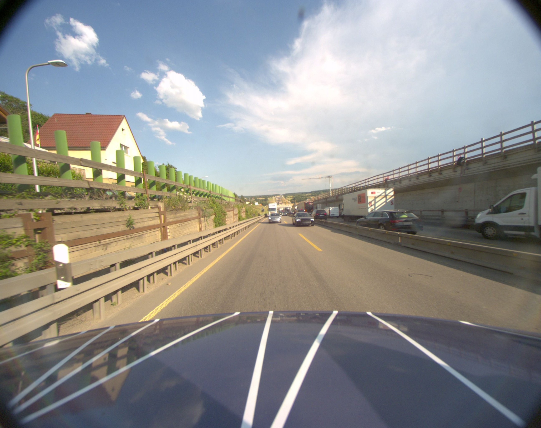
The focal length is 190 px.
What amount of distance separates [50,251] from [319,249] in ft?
25.4

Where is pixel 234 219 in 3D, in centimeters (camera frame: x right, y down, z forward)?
(-354, 36, 1812)

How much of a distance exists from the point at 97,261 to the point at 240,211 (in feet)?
55.8

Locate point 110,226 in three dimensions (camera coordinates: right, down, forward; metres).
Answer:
(-3.55, 0.22, 4.18)

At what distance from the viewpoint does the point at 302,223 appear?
20053mm

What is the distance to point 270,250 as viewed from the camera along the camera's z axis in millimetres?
8479

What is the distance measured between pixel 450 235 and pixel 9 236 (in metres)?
15.8

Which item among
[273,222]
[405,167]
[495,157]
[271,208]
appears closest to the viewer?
[495,157]

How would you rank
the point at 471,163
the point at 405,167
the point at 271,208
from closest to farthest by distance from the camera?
1. the point at 471,163
2. the point at 405,167
3. the point at 271,208

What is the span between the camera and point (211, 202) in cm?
1167

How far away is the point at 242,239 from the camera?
12.5 m

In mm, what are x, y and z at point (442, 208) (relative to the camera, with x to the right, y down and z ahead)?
(16396, -693, 18268)

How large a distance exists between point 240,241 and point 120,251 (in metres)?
7.23

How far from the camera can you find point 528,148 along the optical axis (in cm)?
1124

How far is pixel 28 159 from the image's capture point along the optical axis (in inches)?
119

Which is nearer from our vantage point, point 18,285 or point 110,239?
point 18,285

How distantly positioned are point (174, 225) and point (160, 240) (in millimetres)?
950

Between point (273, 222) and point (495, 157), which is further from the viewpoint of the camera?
point (273, 222)

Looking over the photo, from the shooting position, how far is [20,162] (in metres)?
2.92

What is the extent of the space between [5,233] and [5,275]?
21.6 inches

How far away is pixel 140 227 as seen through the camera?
5.07m

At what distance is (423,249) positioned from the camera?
644 centimetres

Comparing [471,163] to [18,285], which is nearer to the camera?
[18,285]
